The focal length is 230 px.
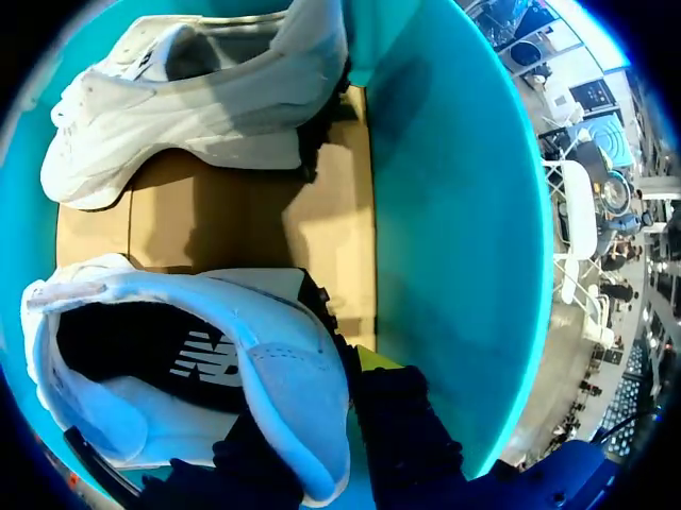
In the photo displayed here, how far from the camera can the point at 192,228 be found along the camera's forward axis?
0.142 meters

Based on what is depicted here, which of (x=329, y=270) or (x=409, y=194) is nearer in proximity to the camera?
(x=409, y=194)

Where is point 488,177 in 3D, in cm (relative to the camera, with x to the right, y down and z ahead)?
(5.9, -3.2, 7.0)

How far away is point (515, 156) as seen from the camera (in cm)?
5.5

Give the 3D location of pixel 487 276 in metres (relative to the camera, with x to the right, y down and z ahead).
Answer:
(0.059, 0.006, 0.074)

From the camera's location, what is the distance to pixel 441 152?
9.6cm

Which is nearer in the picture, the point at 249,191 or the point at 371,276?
the point at 249,191

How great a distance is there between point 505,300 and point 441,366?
0.175 feet

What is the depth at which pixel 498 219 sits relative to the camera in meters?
0.068

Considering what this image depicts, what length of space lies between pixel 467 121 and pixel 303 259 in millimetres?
137

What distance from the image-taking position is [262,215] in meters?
0.156

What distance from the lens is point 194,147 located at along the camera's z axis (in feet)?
0.358

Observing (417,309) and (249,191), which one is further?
(249,191)

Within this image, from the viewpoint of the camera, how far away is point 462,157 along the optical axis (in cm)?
8.2

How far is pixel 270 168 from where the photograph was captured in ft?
0.484

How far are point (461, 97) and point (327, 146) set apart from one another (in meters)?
0.117

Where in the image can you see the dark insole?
(161, 356)

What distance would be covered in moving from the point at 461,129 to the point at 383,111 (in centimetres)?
9.2
